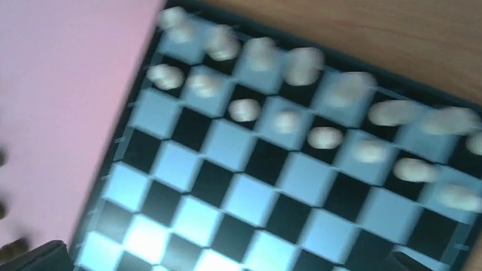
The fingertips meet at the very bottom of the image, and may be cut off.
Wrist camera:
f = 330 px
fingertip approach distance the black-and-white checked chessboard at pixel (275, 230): 13cm
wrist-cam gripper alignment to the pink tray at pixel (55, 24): 16cm left, then 5cm up
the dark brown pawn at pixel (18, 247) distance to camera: 29cm
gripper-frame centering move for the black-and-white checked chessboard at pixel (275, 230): 3cm right, then 9cm down
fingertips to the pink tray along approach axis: 23cm
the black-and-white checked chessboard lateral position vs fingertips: 3cm right
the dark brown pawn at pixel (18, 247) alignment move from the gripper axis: 19cm left, then 13cm down
